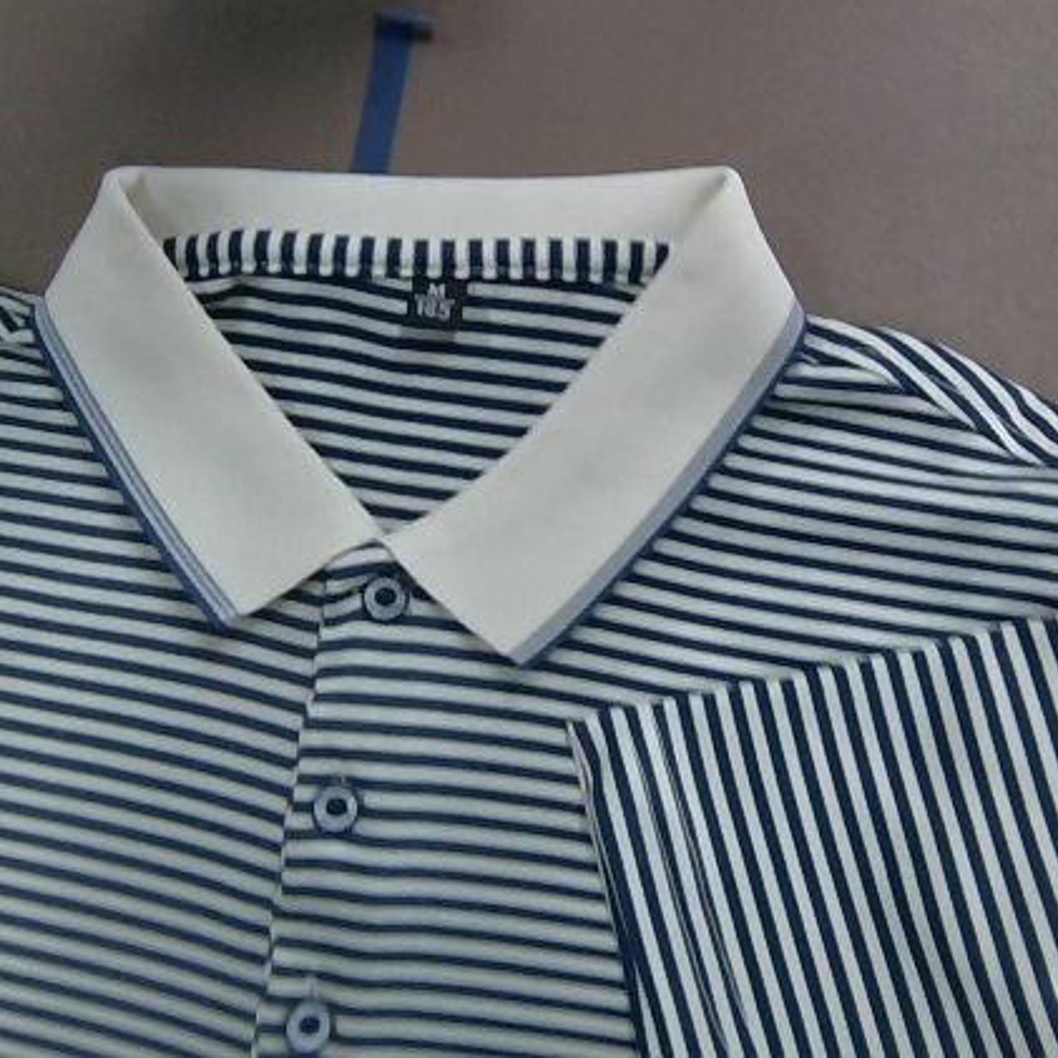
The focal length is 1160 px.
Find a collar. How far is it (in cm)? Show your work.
Pixel: (227, 486)
Edge pixels: (81, 415), (745, 415)
Span in pixels = 745 - 81 = 664 px
True span ≈ 16.2 cm
Depth = focal length × true span / span in pixels = 1160 × 16.2 / 664 = 28.3 cm
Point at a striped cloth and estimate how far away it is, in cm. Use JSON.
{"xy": [890, 762], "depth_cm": 26.8}
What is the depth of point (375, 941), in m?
0.264
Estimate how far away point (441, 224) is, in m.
0.295
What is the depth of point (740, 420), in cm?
27.7
